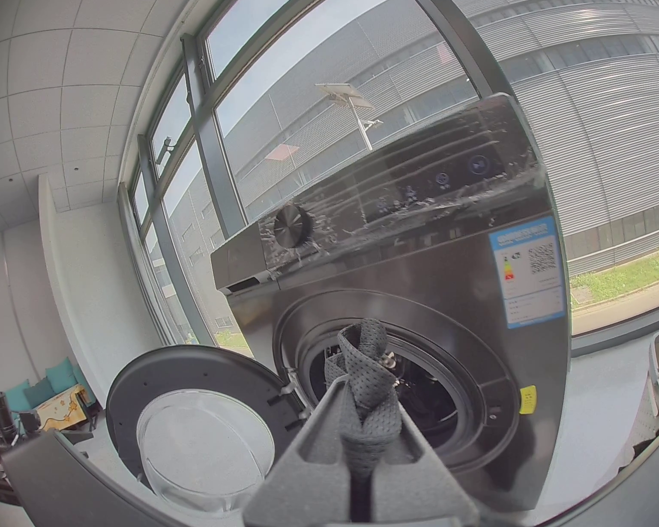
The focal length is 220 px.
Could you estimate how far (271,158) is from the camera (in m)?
1.212

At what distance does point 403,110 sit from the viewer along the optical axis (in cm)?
76.1

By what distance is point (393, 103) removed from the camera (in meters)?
0.777

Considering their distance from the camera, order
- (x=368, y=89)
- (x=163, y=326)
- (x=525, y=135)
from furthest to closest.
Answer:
(x=163, y=326) > (x=368, y=89) > (x=525, y=135)

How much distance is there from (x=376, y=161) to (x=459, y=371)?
282 mm

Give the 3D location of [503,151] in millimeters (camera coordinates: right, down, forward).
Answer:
(152, -101, 149)

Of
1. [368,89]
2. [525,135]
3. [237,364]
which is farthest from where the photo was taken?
[368,89]

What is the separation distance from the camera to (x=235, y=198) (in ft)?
4.526

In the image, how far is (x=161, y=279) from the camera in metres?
2.890

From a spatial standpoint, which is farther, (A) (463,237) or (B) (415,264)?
(B) (415,264)

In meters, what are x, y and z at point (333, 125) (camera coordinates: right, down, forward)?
(0.008, -0.652, 0.950)

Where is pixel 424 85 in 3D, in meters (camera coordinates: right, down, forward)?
(0.359, -0.710, 0.682)

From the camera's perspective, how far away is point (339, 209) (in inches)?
10.33

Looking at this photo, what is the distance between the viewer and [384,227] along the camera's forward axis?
0.760 ft

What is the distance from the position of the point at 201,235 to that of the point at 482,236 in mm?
2130

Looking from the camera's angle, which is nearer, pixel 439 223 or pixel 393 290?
pixel 439 223

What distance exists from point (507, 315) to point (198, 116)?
1.916m

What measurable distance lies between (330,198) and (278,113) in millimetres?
1176

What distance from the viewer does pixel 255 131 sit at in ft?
4.038

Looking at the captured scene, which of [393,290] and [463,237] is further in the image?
[393,290]

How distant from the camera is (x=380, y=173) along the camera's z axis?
0.740 feet

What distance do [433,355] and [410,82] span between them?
3.244ft

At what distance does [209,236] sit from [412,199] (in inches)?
75.07
